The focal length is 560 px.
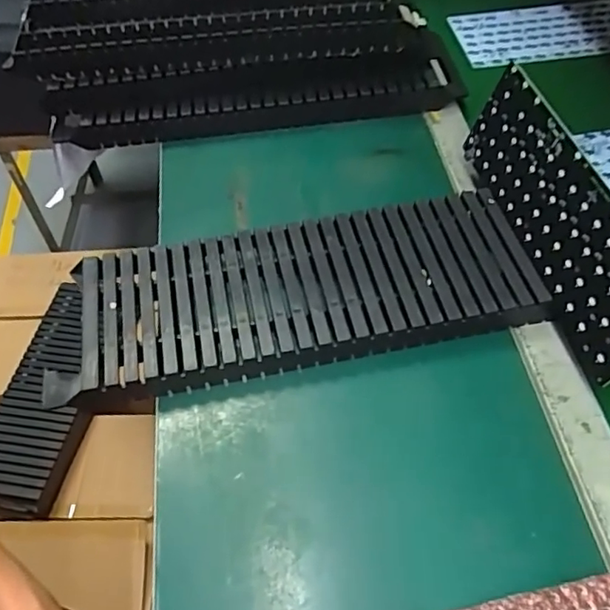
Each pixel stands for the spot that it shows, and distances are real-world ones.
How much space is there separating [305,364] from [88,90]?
39.3 centimetres

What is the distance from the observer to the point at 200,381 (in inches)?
17.77

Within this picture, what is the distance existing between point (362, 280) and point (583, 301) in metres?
0.172

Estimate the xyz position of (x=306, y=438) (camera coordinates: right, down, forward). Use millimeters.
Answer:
(1, 103, 433)

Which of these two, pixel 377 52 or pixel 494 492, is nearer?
pixel 494 492

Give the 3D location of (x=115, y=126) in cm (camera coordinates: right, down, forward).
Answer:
(-20.7, -19.5, 62.2)

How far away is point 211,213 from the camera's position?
590mm

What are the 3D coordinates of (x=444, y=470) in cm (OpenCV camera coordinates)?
(10.4, 12.4, 41.9)

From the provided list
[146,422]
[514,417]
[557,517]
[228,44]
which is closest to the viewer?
[557,517]

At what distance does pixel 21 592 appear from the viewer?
0.310 meters

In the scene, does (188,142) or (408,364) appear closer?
(408,364)

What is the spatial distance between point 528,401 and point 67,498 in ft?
2.470

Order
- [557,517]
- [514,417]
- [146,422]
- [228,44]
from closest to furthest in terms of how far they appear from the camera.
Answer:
[557,517] → [514,417] → [228,44] → [146,422]

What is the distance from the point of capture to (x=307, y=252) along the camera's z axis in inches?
19.76

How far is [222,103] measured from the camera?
637 mm

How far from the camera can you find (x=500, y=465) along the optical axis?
420 millimetres

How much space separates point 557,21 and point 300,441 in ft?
2.366

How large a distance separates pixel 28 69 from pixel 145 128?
0.128m

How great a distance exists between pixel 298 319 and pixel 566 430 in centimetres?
22.2

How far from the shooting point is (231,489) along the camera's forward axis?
1.340ft

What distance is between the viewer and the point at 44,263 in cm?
120.9

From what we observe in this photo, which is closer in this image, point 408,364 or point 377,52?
point 408,364

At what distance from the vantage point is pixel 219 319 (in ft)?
1.482
